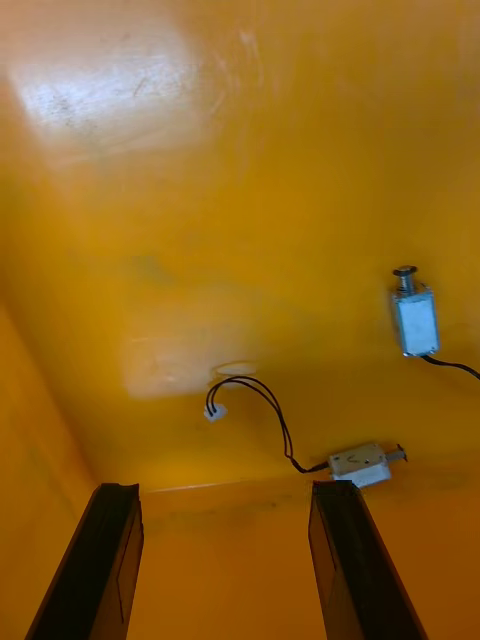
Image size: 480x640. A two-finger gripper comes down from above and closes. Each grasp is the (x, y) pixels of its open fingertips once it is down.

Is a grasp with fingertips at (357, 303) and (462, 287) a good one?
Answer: Yes

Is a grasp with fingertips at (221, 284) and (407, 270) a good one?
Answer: No

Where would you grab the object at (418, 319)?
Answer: [[355, 319], [464, 293]]

